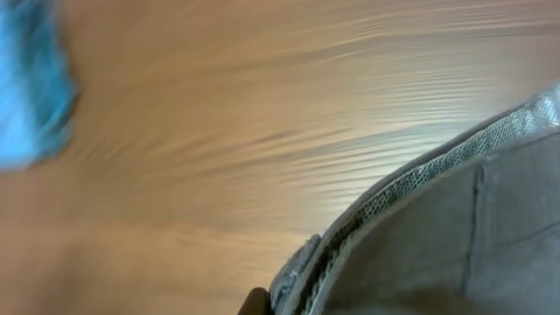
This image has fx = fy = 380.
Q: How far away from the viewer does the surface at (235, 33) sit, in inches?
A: 19.4 inches from the camera.
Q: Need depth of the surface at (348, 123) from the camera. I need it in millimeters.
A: 428 millimeters from the camera.
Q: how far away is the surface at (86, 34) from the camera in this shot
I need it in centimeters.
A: The camera is 59.2 centimeters from the surface at (86, 34).
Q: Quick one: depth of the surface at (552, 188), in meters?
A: 0.350 meters.
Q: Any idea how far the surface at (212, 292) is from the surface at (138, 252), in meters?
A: ~0.128 meters
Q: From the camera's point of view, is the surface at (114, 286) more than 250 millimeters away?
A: yes
